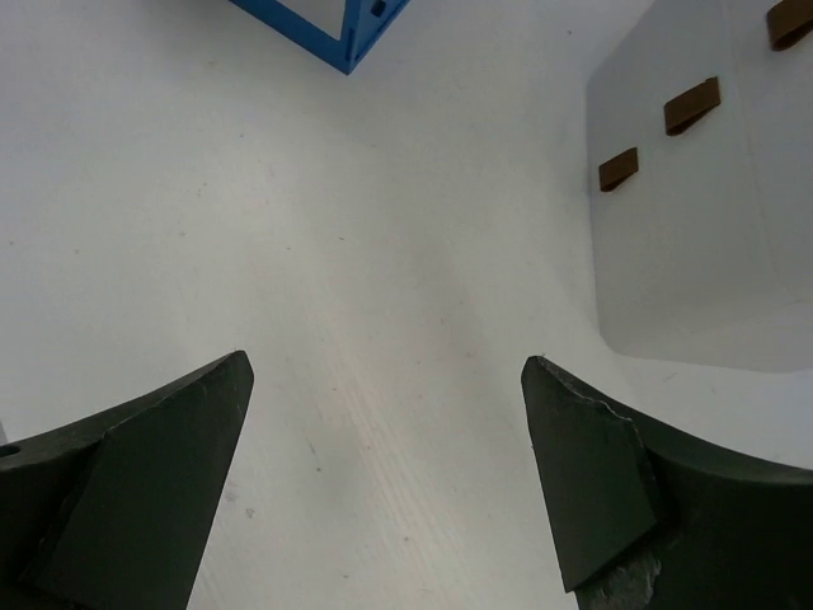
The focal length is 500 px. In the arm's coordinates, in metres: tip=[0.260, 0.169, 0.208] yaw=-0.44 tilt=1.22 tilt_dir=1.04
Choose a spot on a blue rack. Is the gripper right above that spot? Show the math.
Blue rack: pixel (302, 31)
Going straight down, the gripper lands at: (329, 427)
Gap right in the image ≈ -0.041 m
Gap up in the image ≈ 0.301 m
Image right, in the arm's axes = (cos(yaw), sin(yaw)) = (cos(-0.44), sin(-0.44)) = (0.905, -0.426)
Image up, in the arm's axes = (-sin(yaw), cos(yaw)) = (0.426, 0.905)
Move = gap right · image right + gap up · image up = -0.041 · (0.905, -0.426) + 0.301 · (0.426, 0.905) = (0.091, 0.290) m
Target = tip + move = (0.260, 0.169) + (0.091, 0.290) = (0.351, 0.459) m
Distance to move = √(0.091² + 0.290²) = 0.304 m
Lined up (within 0.02 m)? 0.304 ≥ 0.02, so no
